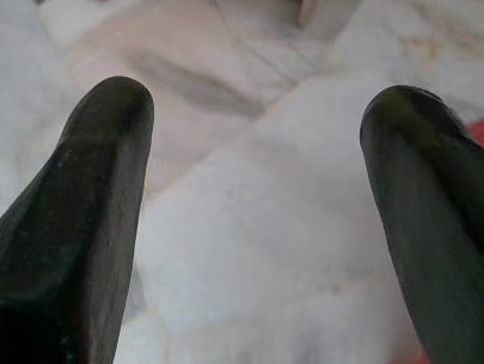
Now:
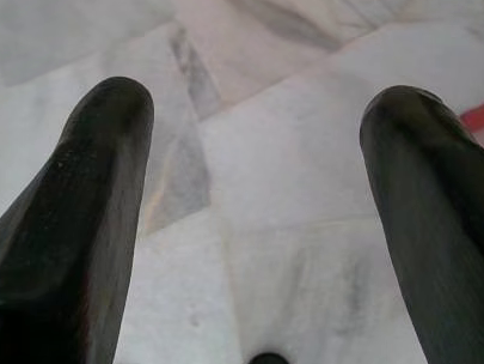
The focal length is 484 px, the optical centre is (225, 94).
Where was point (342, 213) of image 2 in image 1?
[285, 296]
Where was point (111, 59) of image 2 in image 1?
[23, 155]
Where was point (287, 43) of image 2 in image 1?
[208, 114]
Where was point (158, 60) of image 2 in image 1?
hidden
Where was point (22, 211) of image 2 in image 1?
on the gripper
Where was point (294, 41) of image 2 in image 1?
[215, 110]
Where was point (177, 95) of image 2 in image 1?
hidden
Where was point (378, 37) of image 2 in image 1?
[300, 95]
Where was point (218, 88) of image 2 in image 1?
hidden
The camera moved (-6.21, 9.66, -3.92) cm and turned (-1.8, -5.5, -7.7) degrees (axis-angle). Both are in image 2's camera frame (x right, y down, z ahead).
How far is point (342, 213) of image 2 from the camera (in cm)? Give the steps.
Same point in image 1: (285, 296)
Lens distortion: small
Without the rotation = (285, 296) rotated by (1.8, 5.5, 7.7) degrees = (305, 290)
Disparity in y = 290 − 213 = 77 px
Pixels from centre = 290 − 94 = 196 px
Depth = (focal length × move down − pixels from centre × move ahead) / disparity = (484 × 9.66 − 196 × (-3.92)) / 77 = (4675.44 − (-768.32)) / 77 = 5443.76 / 77 = 70.7 cm
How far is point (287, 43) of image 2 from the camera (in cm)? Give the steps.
Same point in image 1: (208, 114)
Lens distortion: small
Without the rotation = (208, 114) rotated by (1.8, 5.5, 7.7) degrees = (253, 99)
Disparity in y = 99 − 43 = 56 px
Pixels from centre = 99 − 94 = 5 px
Depth = (focal length × move down − pixels from centre × move ahead) / disparity = (484 × 9.66 − 5 × (-3.92)) / 56 = (4675.44 − (-19.6)) / 56 = 4695.04 / 56 = 83.8 cm
